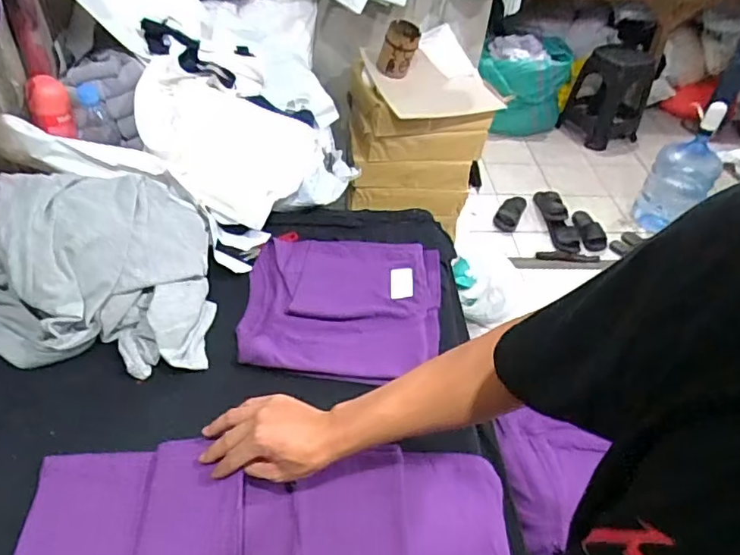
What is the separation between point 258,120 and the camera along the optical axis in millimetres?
1046

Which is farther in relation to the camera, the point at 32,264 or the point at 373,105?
the point at 373,105

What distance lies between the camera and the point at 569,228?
2621 millimetres

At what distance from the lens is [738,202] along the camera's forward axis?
320mm

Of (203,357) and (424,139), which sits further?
(424,139)

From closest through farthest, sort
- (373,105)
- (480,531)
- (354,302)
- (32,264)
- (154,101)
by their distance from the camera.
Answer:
1. (480,531)
2. (32,264)
3. (354,302)
4. (154,101)
5. (373,105)

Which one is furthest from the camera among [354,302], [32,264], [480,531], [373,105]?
[373,105]

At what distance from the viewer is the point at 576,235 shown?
2.581m

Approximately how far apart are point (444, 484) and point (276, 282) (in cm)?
38.9

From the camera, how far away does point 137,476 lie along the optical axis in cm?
62.1

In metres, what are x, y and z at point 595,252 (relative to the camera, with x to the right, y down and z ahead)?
(0.991, -0.108, 2.580)

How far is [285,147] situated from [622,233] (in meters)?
2.107

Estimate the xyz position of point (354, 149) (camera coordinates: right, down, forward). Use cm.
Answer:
(-4.4, -34.7, 157.8)

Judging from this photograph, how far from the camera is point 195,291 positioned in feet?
2.714

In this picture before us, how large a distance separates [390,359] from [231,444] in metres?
0.272

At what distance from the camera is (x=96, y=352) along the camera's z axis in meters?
0.769

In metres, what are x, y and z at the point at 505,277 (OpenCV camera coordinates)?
(0.545, 0.004, 2.344)

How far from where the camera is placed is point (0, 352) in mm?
766

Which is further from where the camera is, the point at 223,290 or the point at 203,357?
the point at 223,290

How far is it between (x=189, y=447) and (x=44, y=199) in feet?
1.362

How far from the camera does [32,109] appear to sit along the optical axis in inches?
36.20

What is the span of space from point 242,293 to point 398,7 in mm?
1226

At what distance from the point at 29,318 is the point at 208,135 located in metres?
0.411
